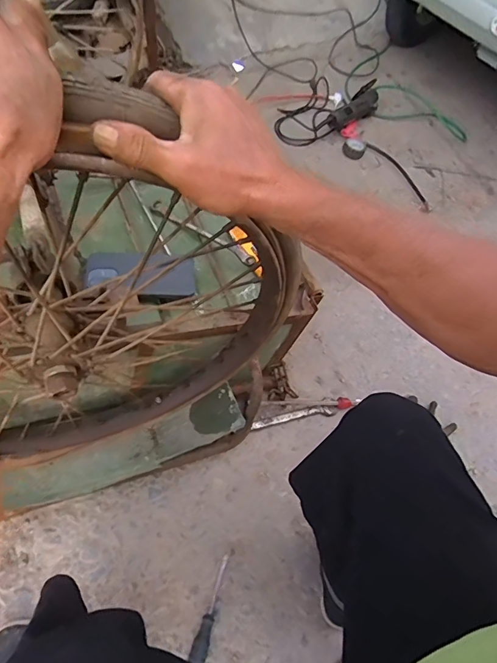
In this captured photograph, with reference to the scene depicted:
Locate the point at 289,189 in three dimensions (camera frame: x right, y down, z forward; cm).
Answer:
(2.8, -9.9, 29.9)

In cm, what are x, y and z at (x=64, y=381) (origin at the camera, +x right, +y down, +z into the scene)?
(-18.9, 5.2, 44.2)

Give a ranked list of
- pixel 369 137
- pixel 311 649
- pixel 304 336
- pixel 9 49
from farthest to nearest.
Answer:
pixel 369 137
pixel 304 336
pixel 311 649
pixel 9 49

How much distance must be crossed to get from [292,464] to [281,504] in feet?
0.275

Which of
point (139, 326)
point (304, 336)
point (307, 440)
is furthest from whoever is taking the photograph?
point (304, 336)

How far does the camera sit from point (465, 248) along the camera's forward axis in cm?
30.4

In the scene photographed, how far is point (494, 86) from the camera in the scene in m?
1.437

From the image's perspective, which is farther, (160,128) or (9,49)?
(160,128)

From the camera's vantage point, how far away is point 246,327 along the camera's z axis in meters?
0.594

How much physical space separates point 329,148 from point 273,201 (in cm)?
127.0

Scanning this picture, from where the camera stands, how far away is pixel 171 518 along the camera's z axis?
83.3cm

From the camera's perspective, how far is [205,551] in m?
0.811

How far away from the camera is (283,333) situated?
2.705 feet

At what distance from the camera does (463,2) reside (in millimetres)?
1320

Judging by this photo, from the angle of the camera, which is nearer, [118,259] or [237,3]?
[118,259]

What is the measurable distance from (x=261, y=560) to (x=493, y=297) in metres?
0.710

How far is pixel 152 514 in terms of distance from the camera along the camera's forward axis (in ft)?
2.752

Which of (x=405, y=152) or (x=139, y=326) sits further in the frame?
(x=405, y=152)

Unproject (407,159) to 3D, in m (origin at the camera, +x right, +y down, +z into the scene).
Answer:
(0.535, -0.575, 1.445)

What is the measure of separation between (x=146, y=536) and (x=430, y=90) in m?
1.757

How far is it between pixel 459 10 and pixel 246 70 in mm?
732

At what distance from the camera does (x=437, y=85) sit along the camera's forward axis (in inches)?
63.04

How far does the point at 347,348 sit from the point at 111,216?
635 millimetres
